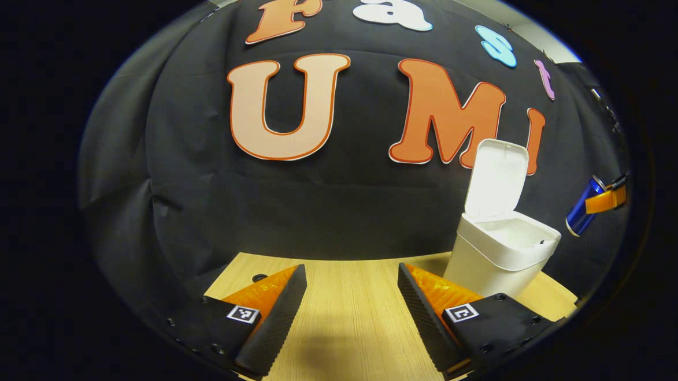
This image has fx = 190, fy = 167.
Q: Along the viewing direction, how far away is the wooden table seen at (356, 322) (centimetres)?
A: roughly 35.6 cm
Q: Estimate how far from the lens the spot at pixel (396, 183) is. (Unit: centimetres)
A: roughly 47.4 cm
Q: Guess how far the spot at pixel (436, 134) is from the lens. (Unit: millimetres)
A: roughly 404 mm
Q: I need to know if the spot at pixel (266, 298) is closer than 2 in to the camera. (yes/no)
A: no
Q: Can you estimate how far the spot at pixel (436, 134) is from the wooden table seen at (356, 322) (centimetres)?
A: roughly 58.5 cm
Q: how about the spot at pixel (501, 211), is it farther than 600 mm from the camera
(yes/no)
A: no
